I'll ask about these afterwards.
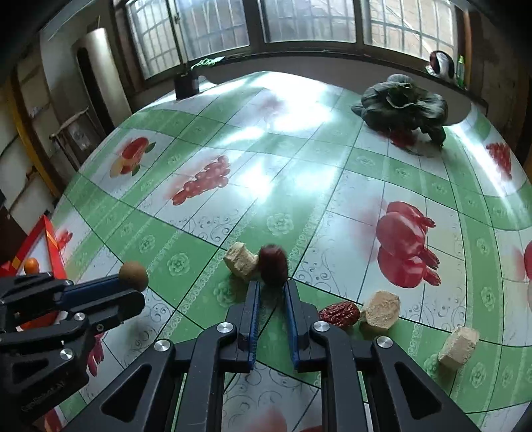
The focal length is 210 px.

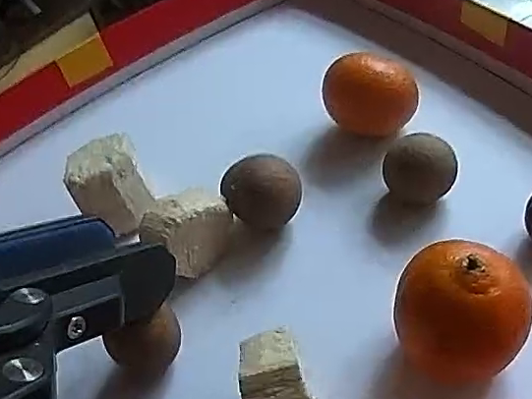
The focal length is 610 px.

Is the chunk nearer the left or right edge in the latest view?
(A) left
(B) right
(A) left
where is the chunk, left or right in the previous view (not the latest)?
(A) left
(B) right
(B) right
